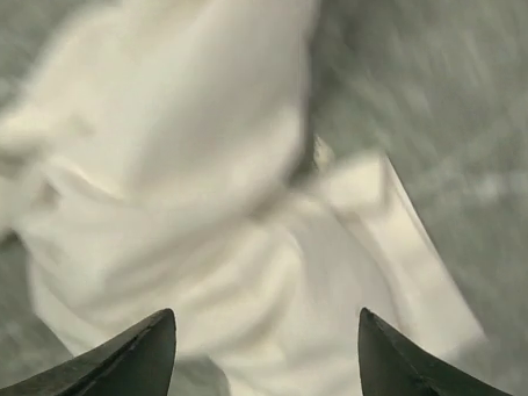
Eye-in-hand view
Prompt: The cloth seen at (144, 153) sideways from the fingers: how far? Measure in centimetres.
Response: Left 7.4 cm

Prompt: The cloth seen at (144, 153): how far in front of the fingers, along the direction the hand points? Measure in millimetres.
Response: ~135 mm

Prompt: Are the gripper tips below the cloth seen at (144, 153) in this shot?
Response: Yes

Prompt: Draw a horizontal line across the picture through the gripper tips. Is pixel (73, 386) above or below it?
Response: Below

